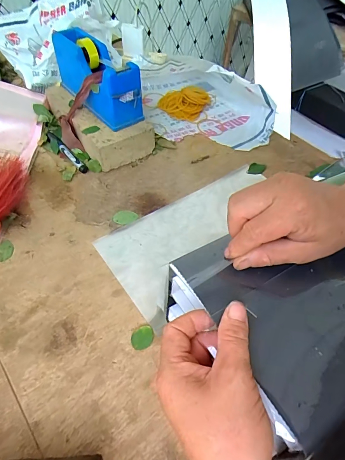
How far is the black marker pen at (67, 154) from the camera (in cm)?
55.2
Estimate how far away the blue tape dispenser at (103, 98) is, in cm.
54.1
